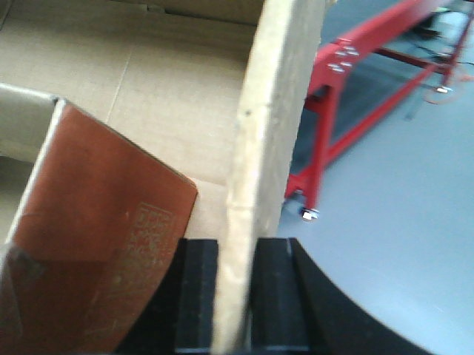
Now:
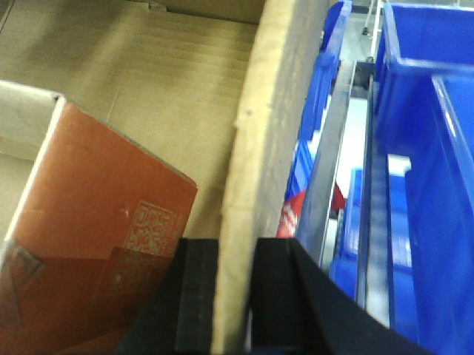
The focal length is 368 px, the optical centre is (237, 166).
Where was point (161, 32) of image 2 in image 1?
[159, 32]
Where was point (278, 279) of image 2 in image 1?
moved
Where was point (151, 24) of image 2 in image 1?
[149, 25]
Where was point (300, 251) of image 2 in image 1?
on the gripper
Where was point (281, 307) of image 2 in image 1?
moved
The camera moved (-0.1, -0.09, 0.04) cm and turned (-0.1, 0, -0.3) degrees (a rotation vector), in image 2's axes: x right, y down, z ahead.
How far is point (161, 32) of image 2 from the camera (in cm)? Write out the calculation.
Same point in image 1: (159, 32)
Lens distortion: small
Without the rotation = (159, 32) rotated by (0.1, 0, 0.3) degrees = (160, 31)
Shift in x = 160 - 161 = -1 px, too small to triangulate
Depth by eye ≈ 31.7 cm
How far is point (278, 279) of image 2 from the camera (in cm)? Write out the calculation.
Same point in image 1: it moved, so can't triangulate
Depth by eye ≈ 9.3 cm
